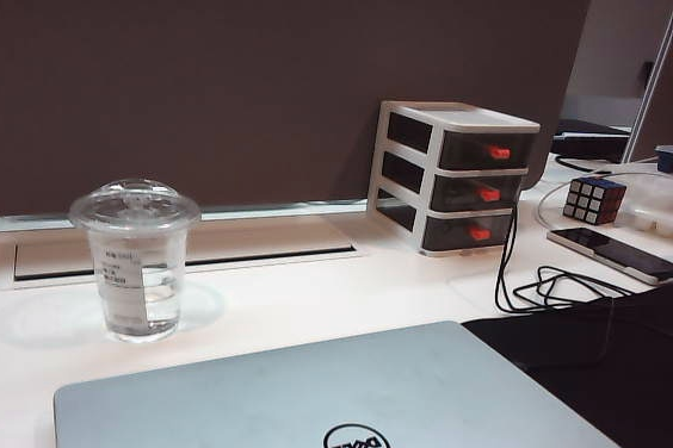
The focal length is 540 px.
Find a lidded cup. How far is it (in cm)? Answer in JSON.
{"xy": [136, 262], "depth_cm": 40.1}
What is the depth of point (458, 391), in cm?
38.1
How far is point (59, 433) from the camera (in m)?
0.31
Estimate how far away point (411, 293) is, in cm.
56.5
